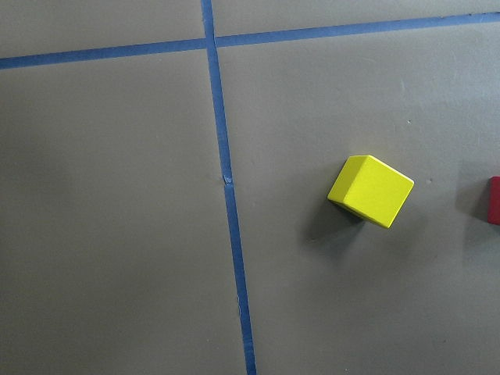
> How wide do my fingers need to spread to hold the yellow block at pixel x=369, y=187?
6.3 cm
